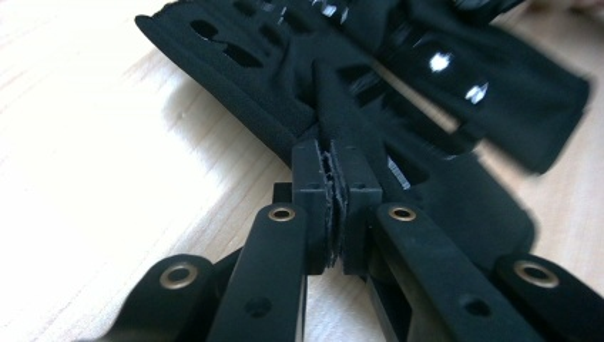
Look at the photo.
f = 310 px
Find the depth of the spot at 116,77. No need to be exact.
~140 millimetres
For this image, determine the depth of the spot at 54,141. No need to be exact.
~123 millimetres
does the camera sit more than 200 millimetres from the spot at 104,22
nope
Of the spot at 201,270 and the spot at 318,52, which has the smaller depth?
the spot at 201,270
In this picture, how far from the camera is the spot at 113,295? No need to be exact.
~108 millimetres
